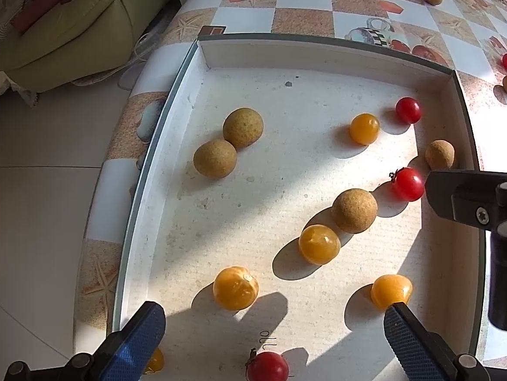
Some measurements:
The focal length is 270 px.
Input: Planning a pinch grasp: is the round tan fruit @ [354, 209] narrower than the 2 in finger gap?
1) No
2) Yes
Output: 2)
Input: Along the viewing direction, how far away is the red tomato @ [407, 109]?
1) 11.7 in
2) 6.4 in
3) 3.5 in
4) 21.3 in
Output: 2)
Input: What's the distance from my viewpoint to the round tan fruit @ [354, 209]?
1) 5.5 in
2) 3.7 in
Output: 1)
